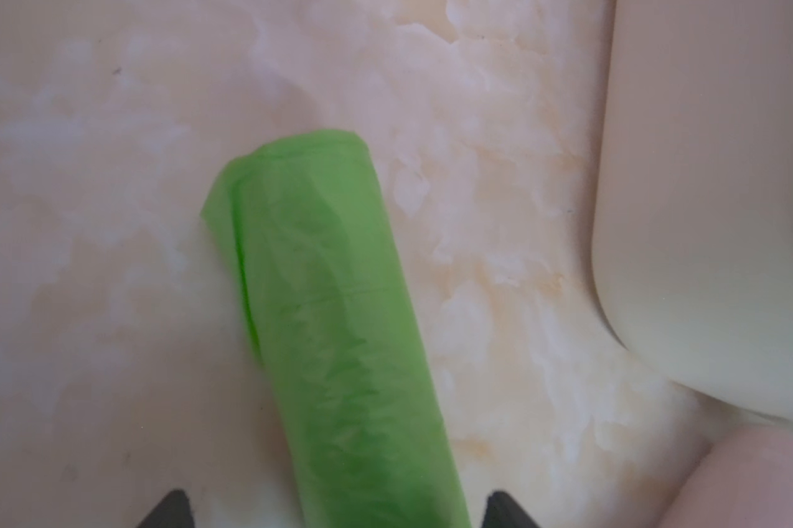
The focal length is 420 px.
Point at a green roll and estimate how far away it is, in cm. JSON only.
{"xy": [294, 214], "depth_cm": 9.8}
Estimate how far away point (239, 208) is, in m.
0.10
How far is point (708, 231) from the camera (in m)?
0.13
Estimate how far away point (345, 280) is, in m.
0.10
